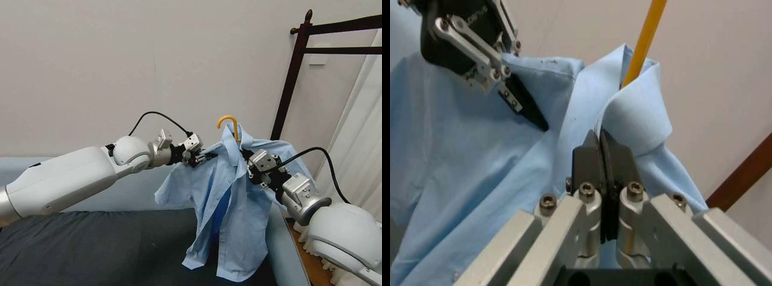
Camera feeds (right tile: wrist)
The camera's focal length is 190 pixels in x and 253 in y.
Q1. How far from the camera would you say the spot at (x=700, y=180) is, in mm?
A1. 680

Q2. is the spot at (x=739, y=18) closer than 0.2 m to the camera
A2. no

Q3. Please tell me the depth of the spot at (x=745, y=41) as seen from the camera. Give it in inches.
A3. 23.1

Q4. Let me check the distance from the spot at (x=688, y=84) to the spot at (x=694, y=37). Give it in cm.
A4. 11.2

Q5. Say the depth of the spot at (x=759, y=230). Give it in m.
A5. 0.665

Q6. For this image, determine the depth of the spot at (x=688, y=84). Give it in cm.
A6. 64.4

